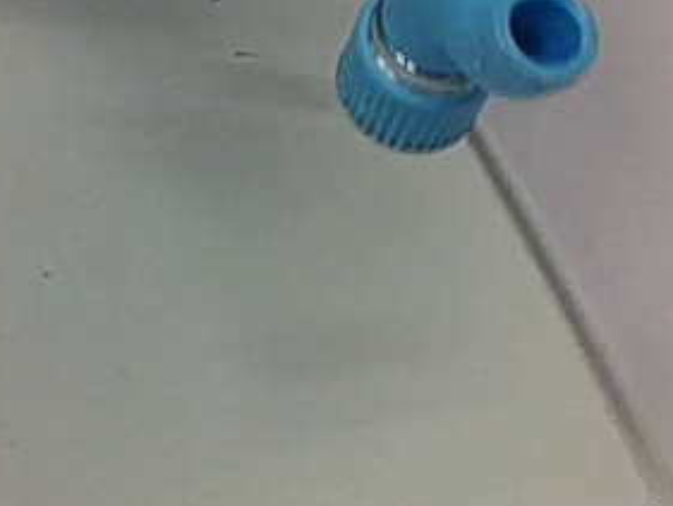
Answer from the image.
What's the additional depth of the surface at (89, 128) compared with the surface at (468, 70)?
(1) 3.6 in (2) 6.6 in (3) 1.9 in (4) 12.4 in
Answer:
(4)
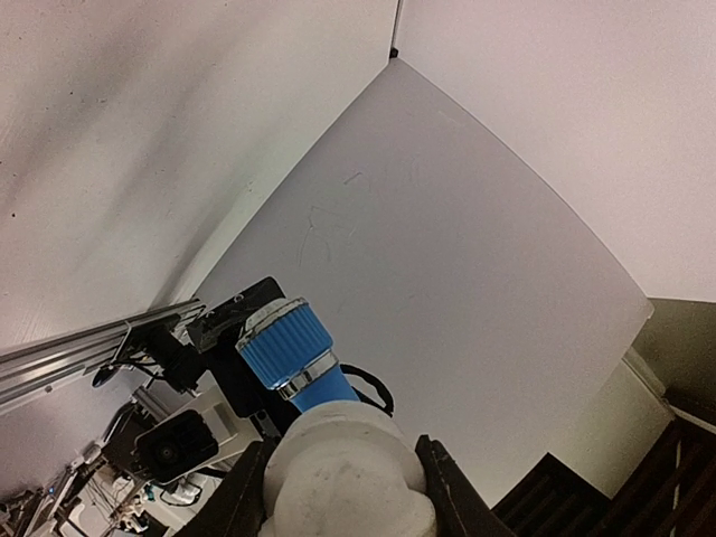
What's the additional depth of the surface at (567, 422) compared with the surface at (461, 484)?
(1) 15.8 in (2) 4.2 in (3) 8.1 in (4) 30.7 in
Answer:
(4)
